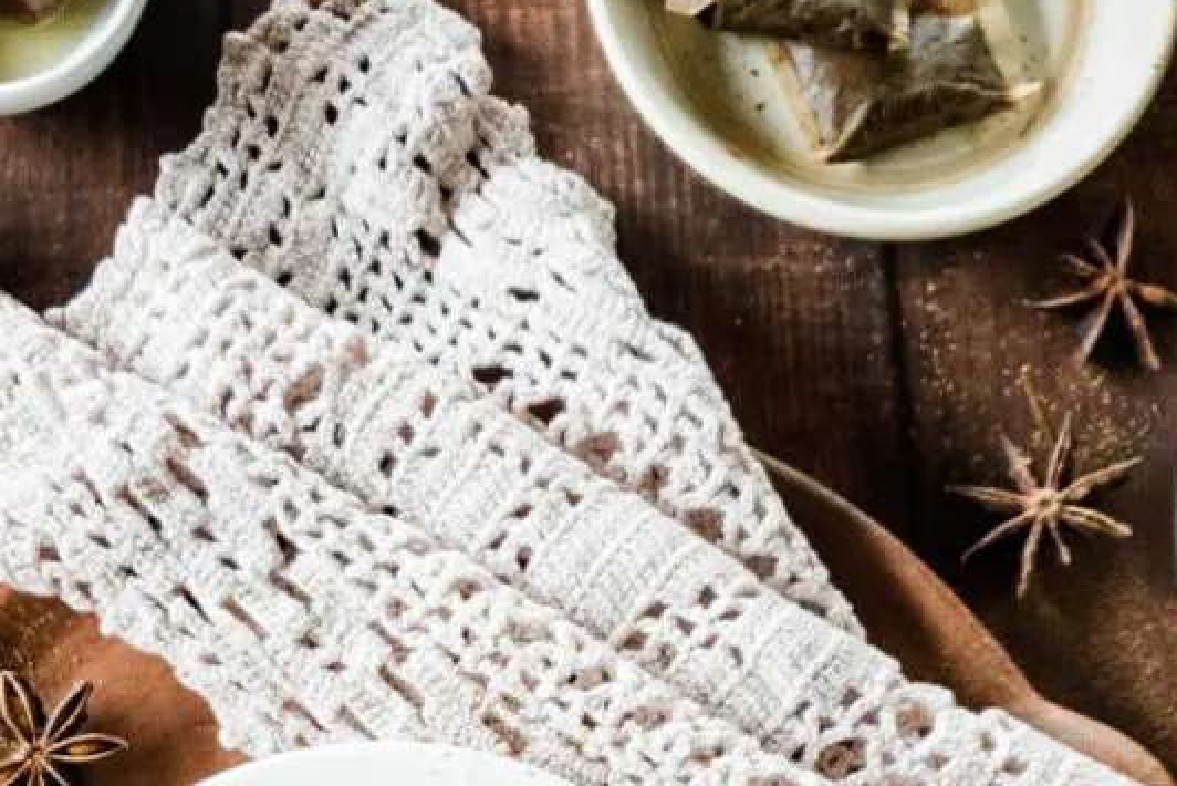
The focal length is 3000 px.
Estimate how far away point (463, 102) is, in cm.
54.2
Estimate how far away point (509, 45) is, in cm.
56.6
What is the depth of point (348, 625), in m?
0.518
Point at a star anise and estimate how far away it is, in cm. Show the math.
Position in the image: (1045, 497)
Edge pixels: (965, 563), (1074, 415)
Size in pixels = sqrt((1074 - 965)^2 + (563 - 415)^2) = 184 px
Real size: about 3.3 cm
Distance = focal length * real size / size in pixels = 3000 * 3.3 / 184 = 53.8 cm
